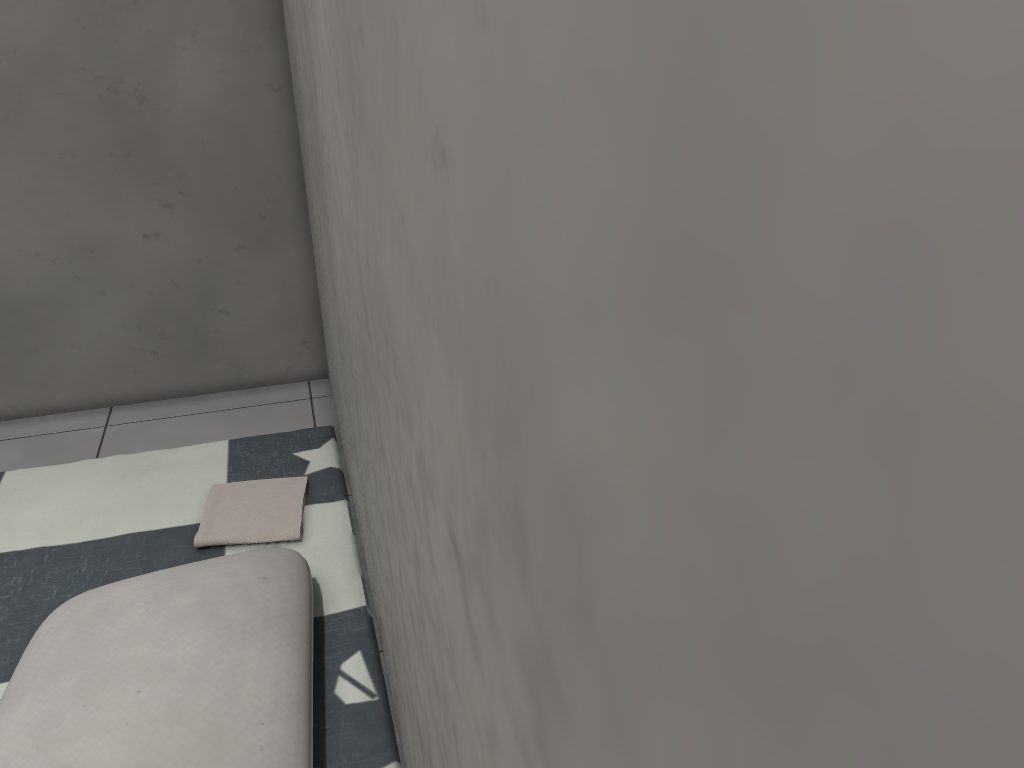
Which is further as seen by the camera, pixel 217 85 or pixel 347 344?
pixel 217 85

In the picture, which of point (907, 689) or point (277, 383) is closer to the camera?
point (907, 689)

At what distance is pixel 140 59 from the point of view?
65.15 inches

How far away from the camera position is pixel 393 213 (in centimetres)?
43.8

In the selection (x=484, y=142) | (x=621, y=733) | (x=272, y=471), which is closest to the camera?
(x=621, y=733)

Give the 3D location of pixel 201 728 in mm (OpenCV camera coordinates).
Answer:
(-322, 358, 959)

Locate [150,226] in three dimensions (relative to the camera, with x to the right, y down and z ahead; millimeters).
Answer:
(-695, -303, 1777)

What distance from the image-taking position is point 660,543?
0.15 meters

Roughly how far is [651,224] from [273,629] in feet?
3.57

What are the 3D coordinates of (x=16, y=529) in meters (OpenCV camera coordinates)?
(-0.800, 0.235, 1.492)

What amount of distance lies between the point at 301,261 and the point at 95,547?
27.70 inches

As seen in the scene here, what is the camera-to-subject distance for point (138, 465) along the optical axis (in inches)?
65.70

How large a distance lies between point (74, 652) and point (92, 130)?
1.02 metres

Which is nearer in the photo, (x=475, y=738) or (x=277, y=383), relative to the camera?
(x=475, y=738)

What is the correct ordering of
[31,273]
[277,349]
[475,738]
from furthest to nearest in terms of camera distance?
[277,349], [31,273], [475,738]

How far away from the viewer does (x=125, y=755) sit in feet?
3.02

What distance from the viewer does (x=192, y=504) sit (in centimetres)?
154.4

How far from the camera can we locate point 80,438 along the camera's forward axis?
1784mm

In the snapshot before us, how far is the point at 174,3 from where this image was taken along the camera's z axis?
163.2 centimetres

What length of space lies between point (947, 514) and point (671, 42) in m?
0.07

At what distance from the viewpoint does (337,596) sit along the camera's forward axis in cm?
131.5

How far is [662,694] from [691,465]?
48 millimetres

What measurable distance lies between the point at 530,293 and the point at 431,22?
4.62 inches
